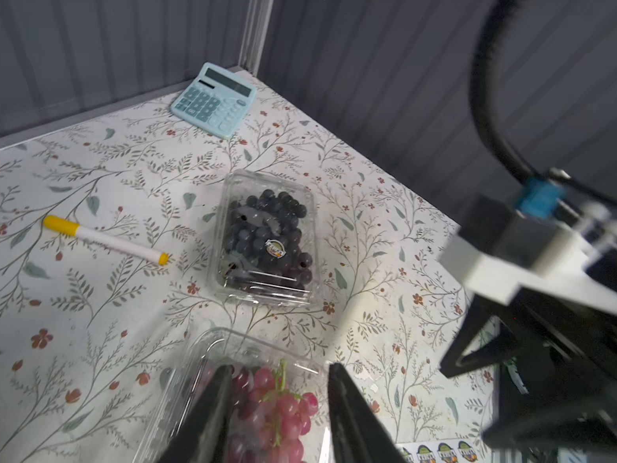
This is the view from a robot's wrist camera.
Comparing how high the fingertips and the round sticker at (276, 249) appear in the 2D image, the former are lower.
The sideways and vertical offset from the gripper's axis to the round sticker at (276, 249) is 0.1 inches to the left and 2.9 inches down.
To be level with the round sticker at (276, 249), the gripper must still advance 7.8 inches.
